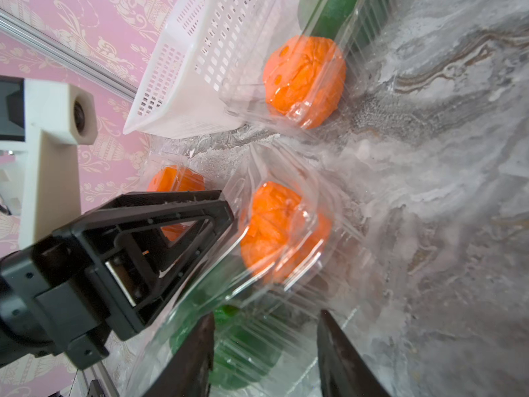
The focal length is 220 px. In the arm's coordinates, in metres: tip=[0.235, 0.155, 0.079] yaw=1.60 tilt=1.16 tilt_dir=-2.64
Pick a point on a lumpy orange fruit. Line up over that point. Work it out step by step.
Lumpy orange fruit: at (172, 179)
Going straight down, the gripper lands at: (350, 325)
Offset right in the image ≈ -0.180 m
Offset up in the image ≈ 0.152 m
Image right, in the arm's axes = (cos(yaw), sin(yaw)) = (cos(1.60), sin(1.60)) = (-0.029, 1.000)
Image up, in the arm's axes = (-sin(yaw), cos(yaw)) = (-1.000, -0.029)
Move = offset right × image right + offset up × image up = -0.180 × (-0.029, 1.000) + 0.152 × (-1.000, -0.029) = (-0.147, -0.184) m
New position = tip + move = (0.235, 0.155) + (-0.147, -0.184) = (0.088, -0.029) m
Length of the move = √((-0.147)² + (-0.184)²) = 0.236 m
Lined up before the move (within 0.02 m)? 0.236 ≥ 0.02, so no
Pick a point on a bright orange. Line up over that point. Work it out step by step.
Bright orange: at (307, 60)
Going straight down, the gripper lands at: (350, 325)
Offset right in the image ≈ 0.027 m, ignoring height (the point only appears left of the landing spot because of the viewpoint)
Offset up in the image ≈ 0.157 m
Image right, in the arm's axes = (cos(yaw), sin(yaw)) = (cos(1.60), sin(1.60)) = (-0.029, 1.000)
Image up, in the arm's axes = (-sin(yaw), cos(yaw)) = (-1.000, -0.029)
Move = offset right × image right + offset up × image up = 0.027 × (-0.029, 1.000) + 0.157 × (-1.000, -0.029) = (-0.158, 0.022) m
New position = tip + move = (0.235, 0.155) + (-0.158, 0.022) = (0.077, 0.177) m
Length of the move = √((-0.158)² + 0.022²) = 0.160 m
Lined up before the move (within 0.02 m)? 0.160 ≥ 0.02, so no
